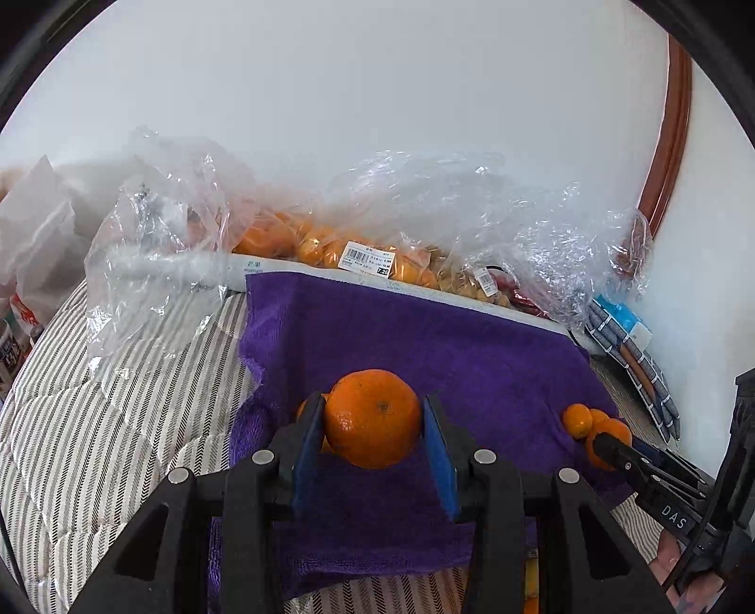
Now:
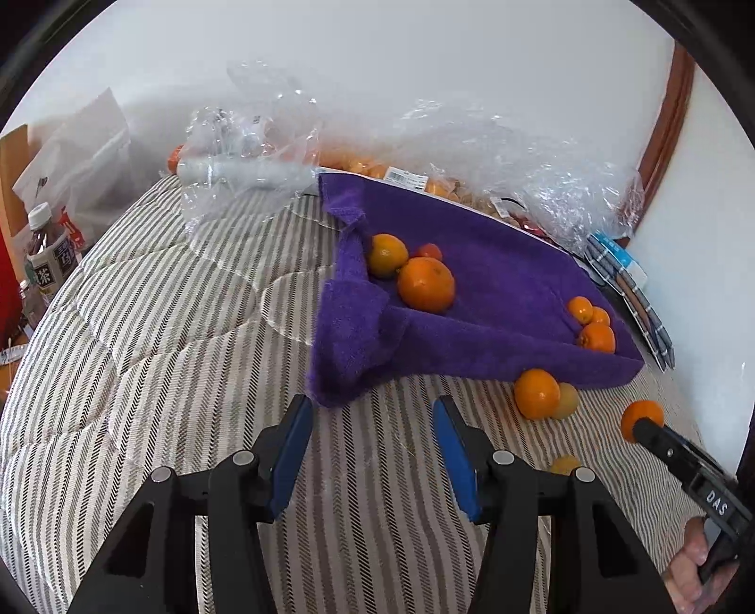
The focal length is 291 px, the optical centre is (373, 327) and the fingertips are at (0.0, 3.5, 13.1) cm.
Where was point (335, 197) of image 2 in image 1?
[259, 314]
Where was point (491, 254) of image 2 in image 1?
[469, 358]
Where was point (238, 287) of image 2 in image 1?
[142, 457]
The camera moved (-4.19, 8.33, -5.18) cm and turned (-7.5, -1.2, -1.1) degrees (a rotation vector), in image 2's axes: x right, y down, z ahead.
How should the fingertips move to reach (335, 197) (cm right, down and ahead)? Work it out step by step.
Match in image 1: (259, 314)
Lens distortion: too large to triangulate
Depth ~ 24.4 cm
Right of the camera ~ -3.4 cm
Down from the camera ~ -11.9 cm
Offset = (right, down, depth) - fingertips = (-3.4, -11.9, 24.4) - (0.0, 3.5, 13.1) = (-3.4, -15.4, 11.3) cm
Would the fingertips close on that exact spot? no
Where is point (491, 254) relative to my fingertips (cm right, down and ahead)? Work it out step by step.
Match in image 1: (469, 358)
Lens distortion: too large to triangulate
Depth ~ 31.2 cm
Right of the camera ~ 13.9 cm
Down from the camera ~ -8.5 cm
Offset = (right, down, depth) - fingertips = (13.9, -8.5, 31.2) - (0.0, 3.5, 13.1) = (13.9, -12.0, 18.1) cm
Would the fingertips close on that exact spot? no
